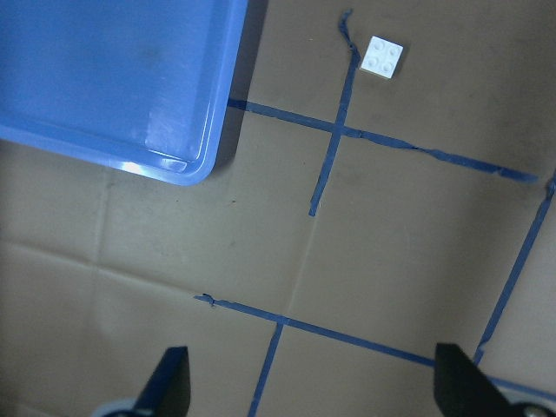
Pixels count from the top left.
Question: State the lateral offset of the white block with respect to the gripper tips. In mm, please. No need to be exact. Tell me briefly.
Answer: Approximately 90mm to the right.

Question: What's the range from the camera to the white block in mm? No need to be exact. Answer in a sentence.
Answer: It's roughly 399mm from the lens.

